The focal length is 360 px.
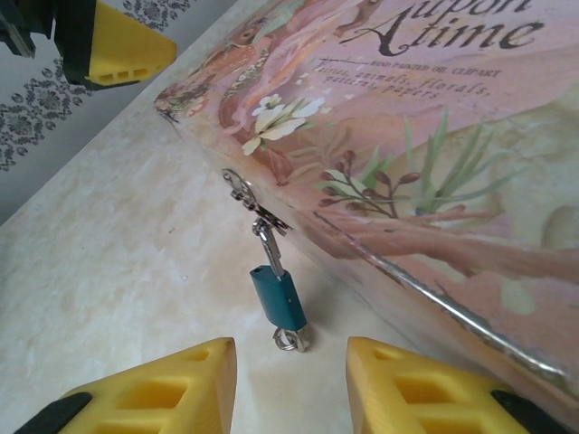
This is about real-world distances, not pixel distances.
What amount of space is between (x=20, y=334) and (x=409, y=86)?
35.1 cm

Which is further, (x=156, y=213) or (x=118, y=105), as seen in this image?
(x=118, y=105)

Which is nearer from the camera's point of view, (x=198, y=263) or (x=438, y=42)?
(x=438, y=42)

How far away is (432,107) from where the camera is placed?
3.64 inches

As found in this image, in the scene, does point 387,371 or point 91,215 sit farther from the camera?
point 91,215

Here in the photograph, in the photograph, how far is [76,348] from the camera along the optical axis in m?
0.247

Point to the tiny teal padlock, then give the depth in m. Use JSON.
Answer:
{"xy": [279, 301], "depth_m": 0.145}

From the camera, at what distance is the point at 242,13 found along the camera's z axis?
0.582 meters

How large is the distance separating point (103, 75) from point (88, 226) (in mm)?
173

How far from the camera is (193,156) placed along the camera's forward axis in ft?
1.123

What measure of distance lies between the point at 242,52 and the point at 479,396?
185mm

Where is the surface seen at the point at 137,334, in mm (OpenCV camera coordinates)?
(-97, 72, 224)

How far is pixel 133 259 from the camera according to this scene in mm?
282

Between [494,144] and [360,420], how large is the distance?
67mm

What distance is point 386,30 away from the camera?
0.129 meters

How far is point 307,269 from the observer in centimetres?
19.0

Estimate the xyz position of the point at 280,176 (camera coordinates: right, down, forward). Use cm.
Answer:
(-0.3, -1.3, 10.7)

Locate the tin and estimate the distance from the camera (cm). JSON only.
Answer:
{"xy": [434, 136], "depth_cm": 8.6}

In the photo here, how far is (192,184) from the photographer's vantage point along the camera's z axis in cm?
30.9
